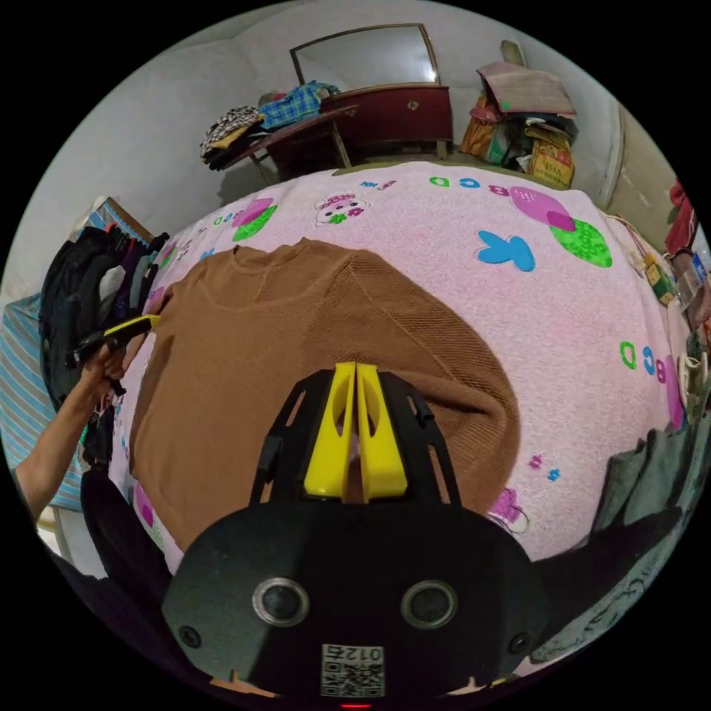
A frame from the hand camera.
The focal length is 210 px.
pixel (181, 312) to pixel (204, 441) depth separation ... 0.12 m
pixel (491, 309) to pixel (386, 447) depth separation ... 0.11 m
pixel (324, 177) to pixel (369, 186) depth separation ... 0.07 m
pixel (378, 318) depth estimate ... 0.21 m
